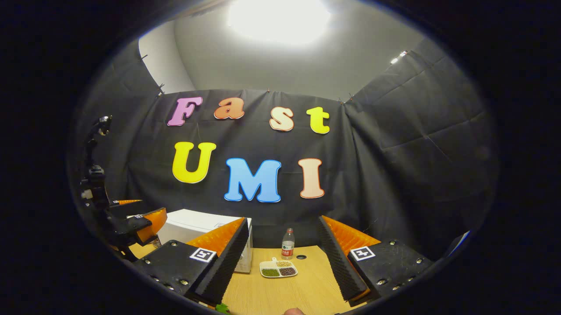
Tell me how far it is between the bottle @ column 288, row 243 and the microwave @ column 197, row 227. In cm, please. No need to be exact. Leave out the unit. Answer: 43
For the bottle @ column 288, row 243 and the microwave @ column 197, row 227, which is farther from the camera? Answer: bottle
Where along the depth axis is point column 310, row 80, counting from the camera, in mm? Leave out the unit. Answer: 2006
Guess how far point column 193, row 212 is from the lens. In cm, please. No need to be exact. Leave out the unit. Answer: 66
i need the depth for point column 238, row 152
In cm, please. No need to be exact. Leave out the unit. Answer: 87
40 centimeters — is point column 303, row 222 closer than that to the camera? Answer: no
